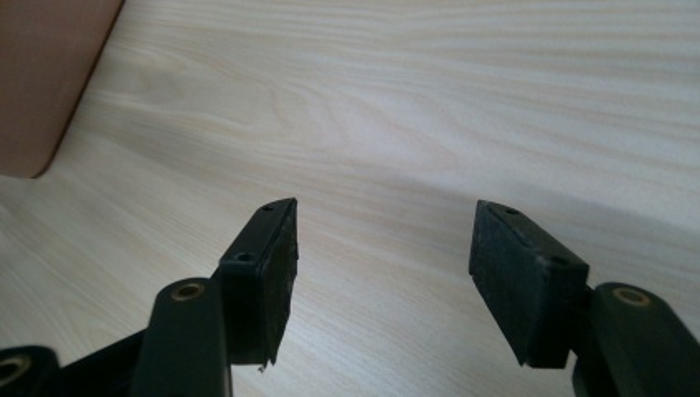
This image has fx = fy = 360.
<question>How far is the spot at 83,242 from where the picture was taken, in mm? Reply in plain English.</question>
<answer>About 262 mm.</answer>
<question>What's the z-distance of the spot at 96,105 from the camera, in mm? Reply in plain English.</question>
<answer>It's about 300 mm away.</answer>
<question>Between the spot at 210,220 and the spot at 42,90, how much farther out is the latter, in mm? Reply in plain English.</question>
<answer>74 mm, approximately.</answer>
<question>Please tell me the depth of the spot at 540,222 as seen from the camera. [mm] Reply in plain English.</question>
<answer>137 mm, roughly.</answer>
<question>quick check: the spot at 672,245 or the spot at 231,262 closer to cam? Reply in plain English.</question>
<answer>The spot at 231,262 is nearer the lens.</answer>
